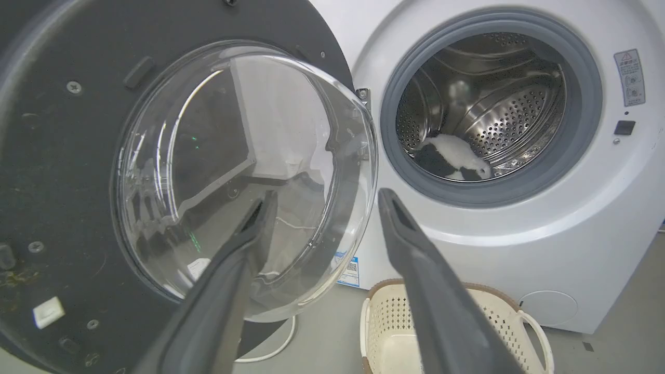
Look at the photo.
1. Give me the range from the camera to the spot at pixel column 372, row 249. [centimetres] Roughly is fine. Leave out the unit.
62
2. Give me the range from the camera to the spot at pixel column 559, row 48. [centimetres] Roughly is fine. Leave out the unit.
35
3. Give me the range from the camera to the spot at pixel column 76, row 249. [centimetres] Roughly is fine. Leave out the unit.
17
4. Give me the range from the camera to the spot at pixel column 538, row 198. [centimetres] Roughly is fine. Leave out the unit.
45
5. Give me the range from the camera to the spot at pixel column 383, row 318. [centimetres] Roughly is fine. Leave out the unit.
58
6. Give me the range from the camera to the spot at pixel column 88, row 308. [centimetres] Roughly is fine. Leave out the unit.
18
